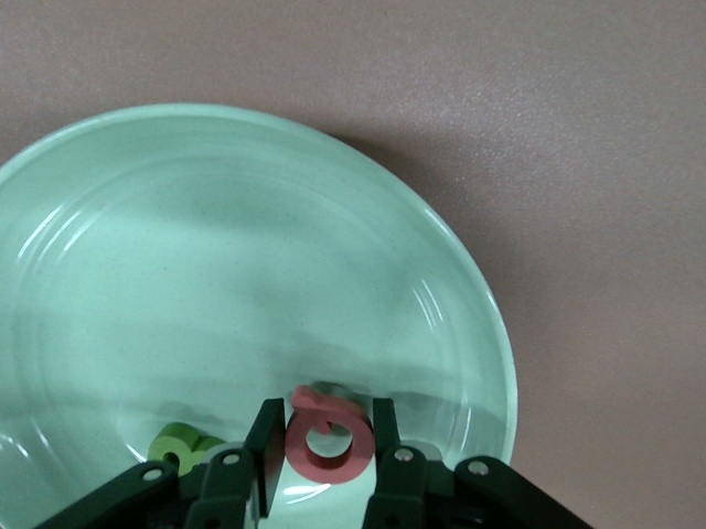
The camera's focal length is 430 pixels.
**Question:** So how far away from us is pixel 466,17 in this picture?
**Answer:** 5.0 inches

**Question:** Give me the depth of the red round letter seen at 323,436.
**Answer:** 6.2 inches

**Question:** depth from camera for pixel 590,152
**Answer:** 5.3 inches

